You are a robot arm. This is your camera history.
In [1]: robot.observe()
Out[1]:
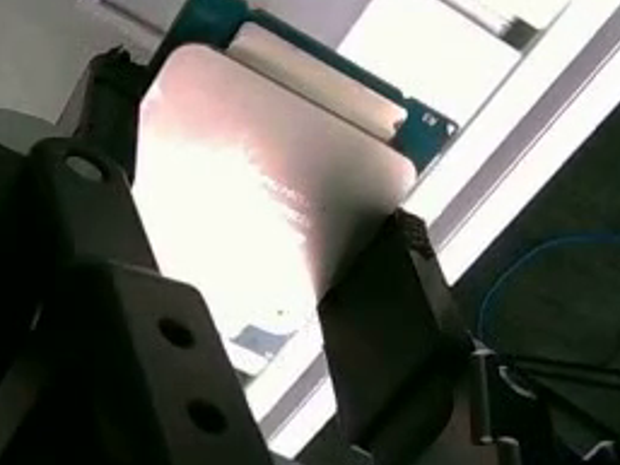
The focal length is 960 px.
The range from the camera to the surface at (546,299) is 1400 millimetres.
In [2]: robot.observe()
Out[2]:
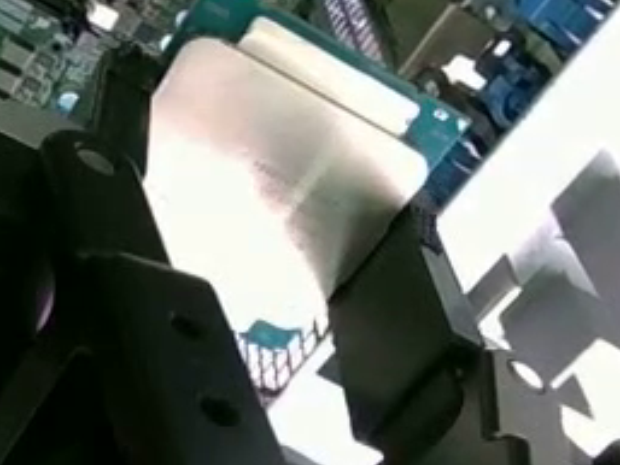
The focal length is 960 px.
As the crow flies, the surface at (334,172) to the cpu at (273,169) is 9 millimetres.
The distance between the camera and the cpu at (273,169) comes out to 147 millimetres.
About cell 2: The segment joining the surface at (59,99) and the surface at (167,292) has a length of 248 millimetres.
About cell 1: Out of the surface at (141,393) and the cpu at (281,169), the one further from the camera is the cpu at (281,169).
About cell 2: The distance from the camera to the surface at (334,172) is 150 millimetres.
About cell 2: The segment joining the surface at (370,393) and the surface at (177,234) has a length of 38 millimetres.
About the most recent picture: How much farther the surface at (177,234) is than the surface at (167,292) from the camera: 56 millimetres.
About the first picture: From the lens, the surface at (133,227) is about 104 millimetres away.
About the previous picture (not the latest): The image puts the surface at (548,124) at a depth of 320 millimetres.
